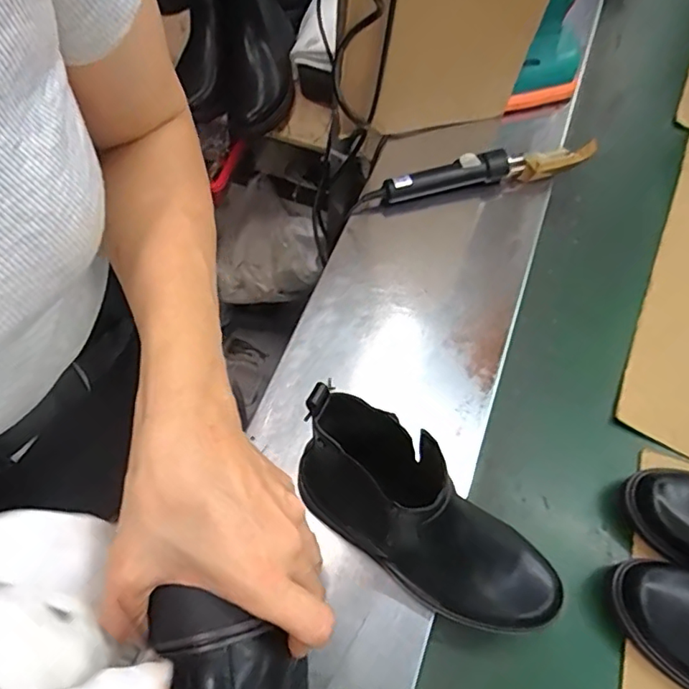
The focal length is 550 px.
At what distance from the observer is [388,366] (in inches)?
24.06

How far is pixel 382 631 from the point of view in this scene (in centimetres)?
47.6

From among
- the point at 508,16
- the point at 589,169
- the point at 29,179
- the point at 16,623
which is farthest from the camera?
the point at 589,169

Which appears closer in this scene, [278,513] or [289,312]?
[278,513]

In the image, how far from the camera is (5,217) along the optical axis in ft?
0.674

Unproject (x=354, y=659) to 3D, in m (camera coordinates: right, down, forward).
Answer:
(0.008, 0.268, 0.462)

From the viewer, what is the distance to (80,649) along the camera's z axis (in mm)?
248

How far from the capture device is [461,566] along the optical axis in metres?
0.458

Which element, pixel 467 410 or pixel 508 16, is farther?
pixel 508 16

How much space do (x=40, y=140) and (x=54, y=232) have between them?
0.035 m

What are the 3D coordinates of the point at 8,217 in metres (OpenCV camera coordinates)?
(-0.126, -0.048, 0.206)

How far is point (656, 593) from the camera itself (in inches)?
19.58

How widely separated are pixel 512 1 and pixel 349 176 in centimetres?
30.9

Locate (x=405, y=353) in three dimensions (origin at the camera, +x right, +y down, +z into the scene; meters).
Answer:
(0.068, 0.010, 0.614)

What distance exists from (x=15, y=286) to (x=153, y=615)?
0.524 feet

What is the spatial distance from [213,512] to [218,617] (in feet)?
0.166

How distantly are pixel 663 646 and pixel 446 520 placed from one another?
242 millimetres

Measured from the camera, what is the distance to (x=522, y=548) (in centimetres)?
46.9

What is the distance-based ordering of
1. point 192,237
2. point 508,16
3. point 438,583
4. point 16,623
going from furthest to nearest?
point 508,16, point 438,583, point 192,237, point 16,623

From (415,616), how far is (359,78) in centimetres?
58.9

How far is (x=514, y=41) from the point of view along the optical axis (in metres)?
0.685

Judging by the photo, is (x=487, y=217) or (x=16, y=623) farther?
(x=487, y=217)

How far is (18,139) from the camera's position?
0.201 m
